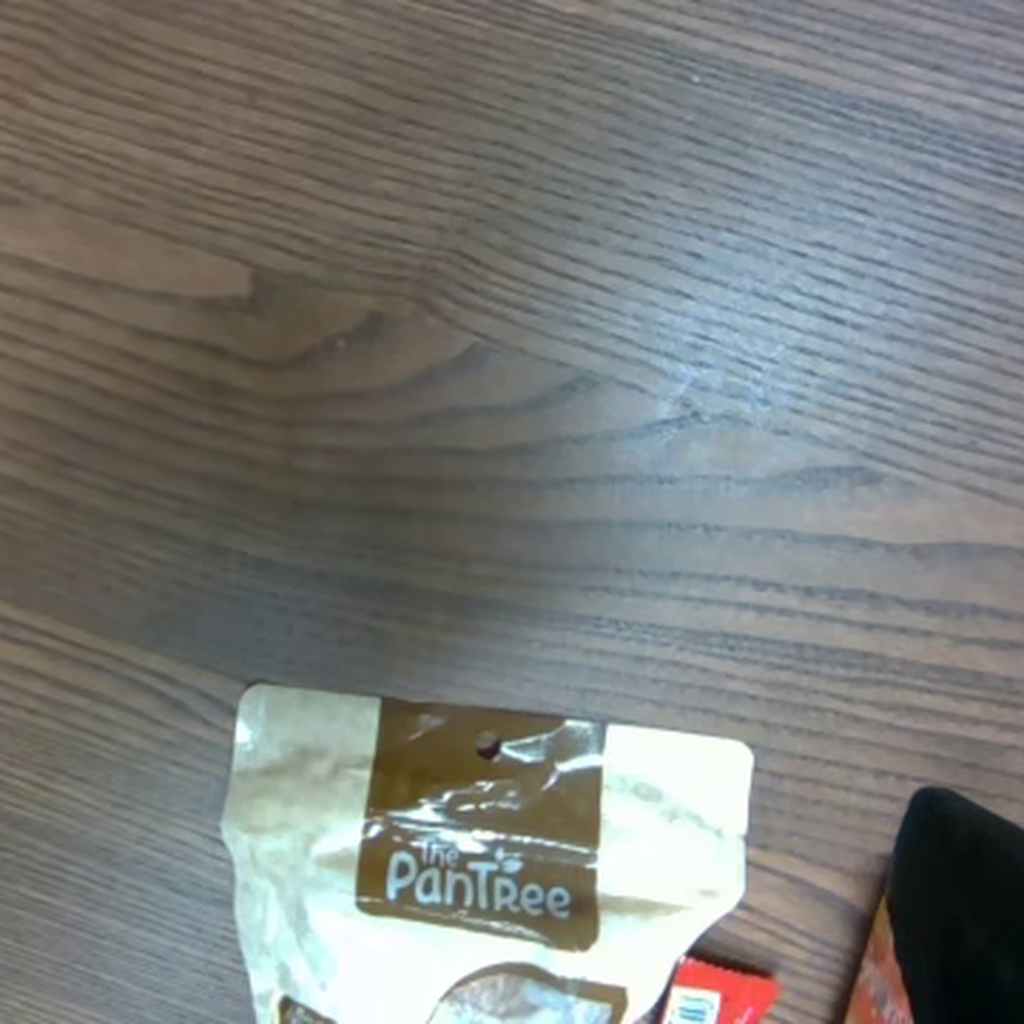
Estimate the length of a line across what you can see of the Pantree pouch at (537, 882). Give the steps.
Actual size: about 15.3 cm
Edges: (231, 850), (735, 903)
Apparent size = sqrt((735 - 231)^2 + (903 - 850)^2) = 507 px
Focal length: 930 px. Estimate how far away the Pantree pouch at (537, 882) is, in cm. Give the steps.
Distance from the camera = focal length * actual size / apparent size = 930 * 15.3 / 507 = 28.1 cm
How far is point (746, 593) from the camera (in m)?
0.270
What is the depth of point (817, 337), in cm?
25.6
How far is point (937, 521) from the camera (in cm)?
26.1
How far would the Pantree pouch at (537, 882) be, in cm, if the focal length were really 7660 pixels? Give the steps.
Distance from the camera = focal length * actual size / apparent size = 7660 * 15.3 / 507 = 231.2 cm
